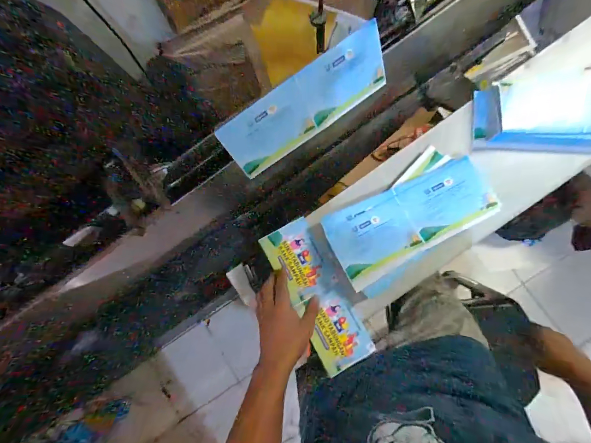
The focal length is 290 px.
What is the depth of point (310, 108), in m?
0.489
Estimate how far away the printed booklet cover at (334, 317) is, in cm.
58.6
